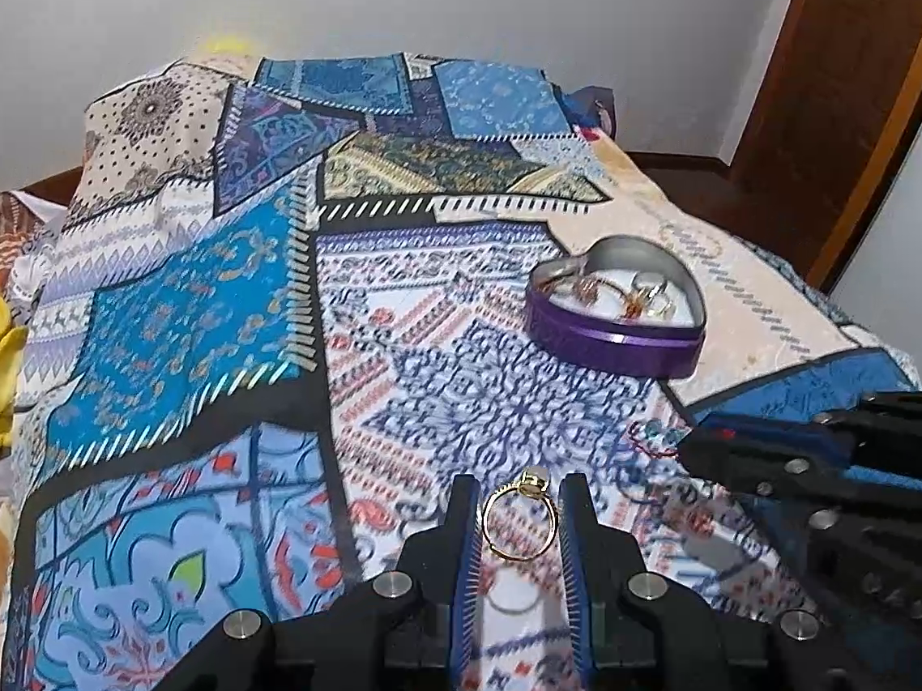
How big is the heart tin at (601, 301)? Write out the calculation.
Actual span ≈ 9.6 cm
Edge pixels: (527, 290), (706, 318)
Span in the image = √((706 - 527)² + (318 - 290)²) = 181 px
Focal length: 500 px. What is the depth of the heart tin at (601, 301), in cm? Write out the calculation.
Distance from the camera = focal length × actual span / span in the image = 500 × 9.6 / 181 = 26.5 cm
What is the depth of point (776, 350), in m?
0.279
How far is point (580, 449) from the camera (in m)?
0.225
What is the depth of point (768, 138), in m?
1.837
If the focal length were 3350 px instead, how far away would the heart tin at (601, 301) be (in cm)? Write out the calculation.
Distance from the camera = focal length × actual span / span in the image = 3350 × 9.6 / 181 = 177.7 cm
